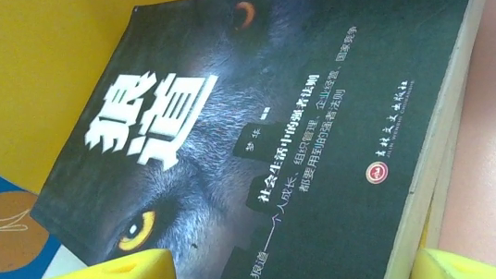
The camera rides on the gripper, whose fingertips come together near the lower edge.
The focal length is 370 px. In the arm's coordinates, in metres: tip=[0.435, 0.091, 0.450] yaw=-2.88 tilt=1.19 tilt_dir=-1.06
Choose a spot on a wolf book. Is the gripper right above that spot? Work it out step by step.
Wolf book: at (273, 148)
Where the gripper would land: (311, 277)
Offset right in the picture ≈ -0.011 m
Offset up in the picture ≈ 0.044 m
Picture right, in the arm's axes = (cos(yaw), sin(yaw)) = (cos(-2.88), sin(-2.88)) = (-0.966, -0.259)
Picture up, in the arm's axes = (-sin(yaw), cos(yaw)) = (0.259, -0.966)
Move = offset right * picture right + offset up * picture up = -0.011 * (-0.966, -0.259) + 0.044 * (0.259, -0.966) = (0.022, -0.040) m
New position = tip + move = (0.435, 0.091) + (0.022, -0.040) = (0.457, 0.051) m
Distance to move = sqrt(0.022^2 + (-0.040)^2) = 0.046 m
Lined up (within 0.02 m)? 0.046 >= 0.02, so no
